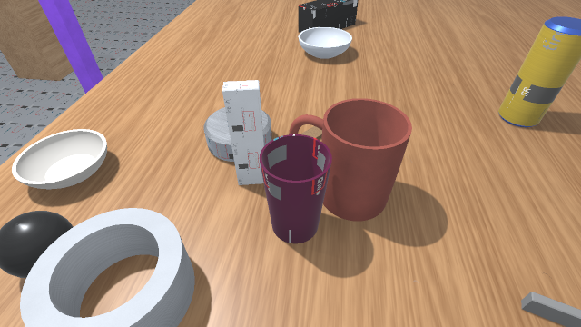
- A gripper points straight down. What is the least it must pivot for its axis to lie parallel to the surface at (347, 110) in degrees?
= 0
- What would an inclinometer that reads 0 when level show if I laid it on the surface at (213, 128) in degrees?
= 1
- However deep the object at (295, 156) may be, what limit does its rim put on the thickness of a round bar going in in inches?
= 2.2
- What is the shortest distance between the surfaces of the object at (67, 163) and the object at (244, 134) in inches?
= 6.1
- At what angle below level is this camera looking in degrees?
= 43
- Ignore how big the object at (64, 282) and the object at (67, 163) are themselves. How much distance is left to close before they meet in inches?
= 3.7
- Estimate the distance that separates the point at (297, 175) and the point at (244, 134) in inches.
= 2.6
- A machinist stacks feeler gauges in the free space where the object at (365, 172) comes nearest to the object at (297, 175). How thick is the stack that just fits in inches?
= 0.3
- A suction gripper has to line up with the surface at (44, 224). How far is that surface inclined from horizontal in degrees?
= 36
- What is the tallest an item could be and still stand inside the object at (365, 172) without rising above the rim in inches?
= 3.7
